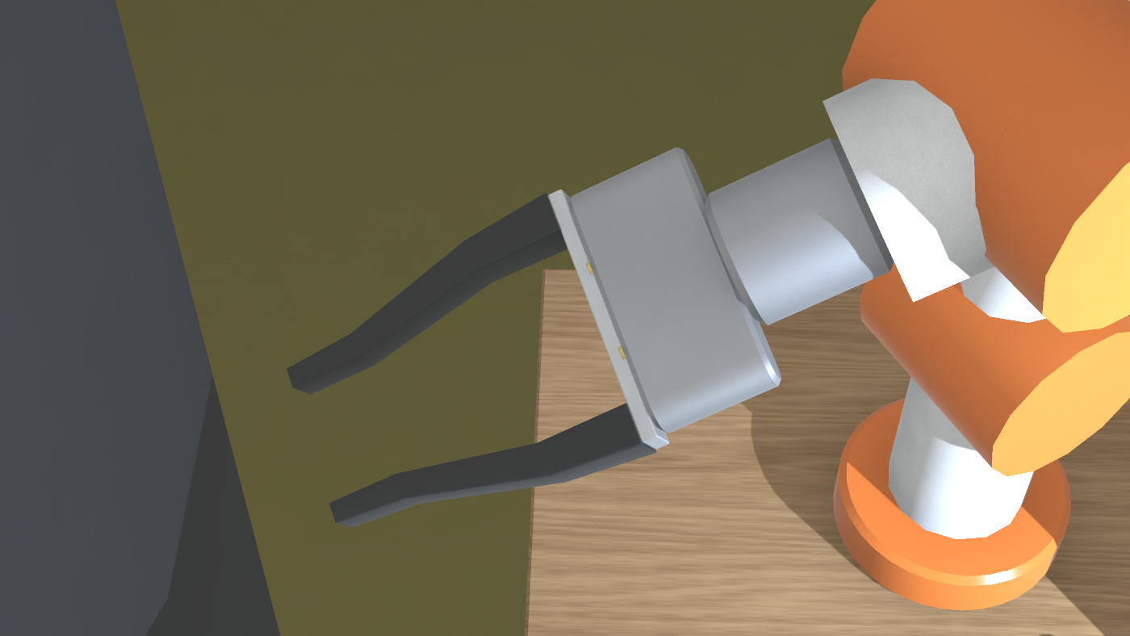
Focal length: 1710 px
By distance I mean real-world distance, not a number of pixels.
A straight line from pixel (1042, 290) to pixel (753, 84) would be 68.1 in long.
Pixel (946, 524) lies at roughly 37.8 in from the camera.
The depth of pixel (753, 84) is 88.7 in.
